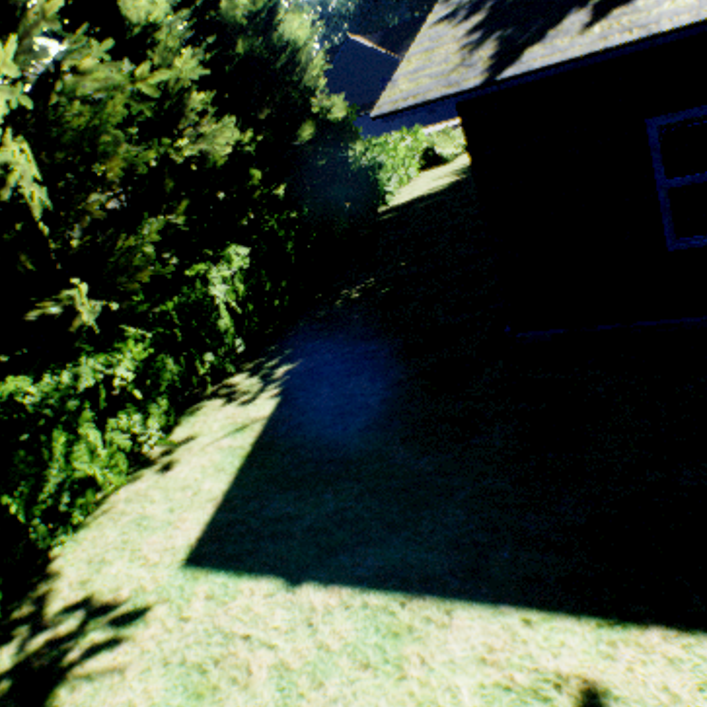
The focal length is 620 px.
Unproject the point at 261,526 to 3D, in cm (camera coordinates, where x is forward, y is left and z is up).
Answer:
(669, 95, -173)

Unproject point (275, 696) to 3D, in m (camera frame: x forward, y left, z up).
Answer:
(4.79, 0.56, -2.38)

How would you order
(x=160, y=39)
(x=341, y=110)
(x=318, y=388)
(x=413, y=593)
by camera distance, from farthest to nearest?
(x=341, y=110)
(x=160, y=39)
(x=318, y=388)
(x=413, y=593)

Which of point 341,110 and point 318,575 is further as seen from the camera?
point 341,110

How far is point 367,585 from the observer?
18.1 feet

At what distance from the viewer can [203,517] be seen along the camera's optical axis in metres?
7.16

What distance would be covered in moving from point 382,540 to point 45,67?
8.15m

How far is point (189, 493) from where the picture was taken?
25.3 ft

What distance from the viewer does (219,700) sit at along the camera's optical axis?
4.90m

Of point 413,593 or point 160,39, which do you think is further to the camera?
point 160,39

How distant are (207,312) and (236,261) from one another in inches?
60.0

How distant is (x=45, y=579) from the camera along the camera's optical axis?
694 cm

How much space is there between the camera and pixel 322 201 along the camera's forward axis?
16784 millimetres

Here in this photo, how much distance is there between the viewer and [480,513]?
5.93 meters

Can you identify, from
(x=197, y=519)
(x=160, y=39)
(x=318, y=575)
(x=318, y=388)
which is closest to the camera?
(x=318, y=575)

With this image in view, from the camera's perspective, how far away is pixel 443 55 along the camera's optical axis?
24.0 ft

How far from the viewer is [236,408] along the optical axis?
9642mm

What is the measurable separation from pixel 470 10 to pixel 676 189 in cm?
750

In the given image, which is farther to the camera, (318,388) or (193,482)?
(318,388)

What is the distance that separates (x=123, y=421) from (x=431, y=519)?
14.3 feet

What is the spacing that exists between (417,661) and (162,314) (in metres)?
6.59

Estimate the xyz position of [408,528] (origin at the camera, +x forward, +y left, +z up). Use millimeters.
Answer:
(6013, -489, -1557)

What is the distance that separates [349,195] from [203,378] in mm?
10454
